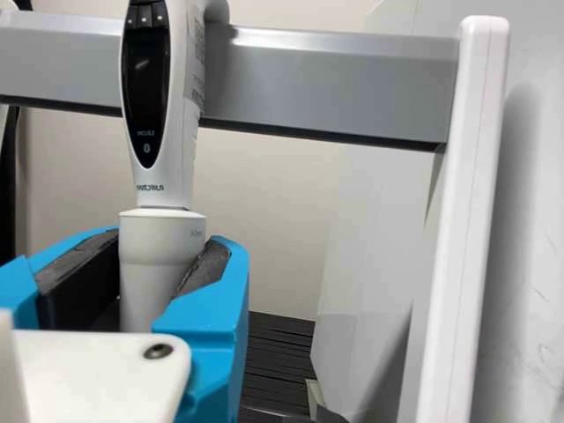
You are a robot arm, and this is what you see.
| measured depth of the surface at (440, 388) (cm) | 16 |
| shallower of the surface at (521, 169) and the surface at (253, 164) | surface at (521, 169) |
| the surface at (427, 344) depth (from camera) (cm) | 16 |
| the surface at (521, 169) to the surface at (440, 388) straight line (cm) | 11 |
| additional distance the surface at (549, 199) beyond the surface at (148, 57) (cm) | 5 |
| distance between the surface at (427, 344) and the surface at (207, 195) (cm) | 76 |
